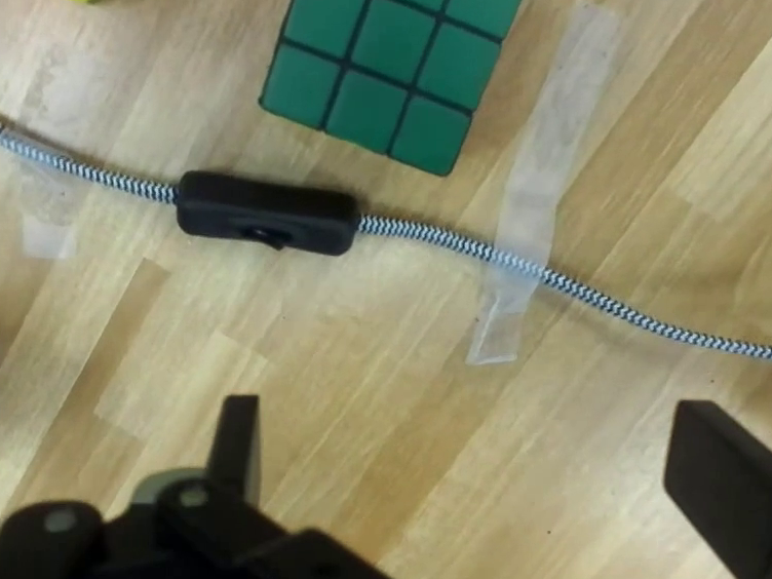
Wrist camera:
If the gripper were lined up over the black inline switch at (x=244, y=209) but meant to reach the green-faced puzzle cube at (x=395, y=23), which way should it shift in the image, left or right?
Right.
Rotate this picture by 180°. Which side is the green-faced puzzle cube at (x=395, y=23) on relative to the black inline switch at (x=244, y=209), right or left?
Left.
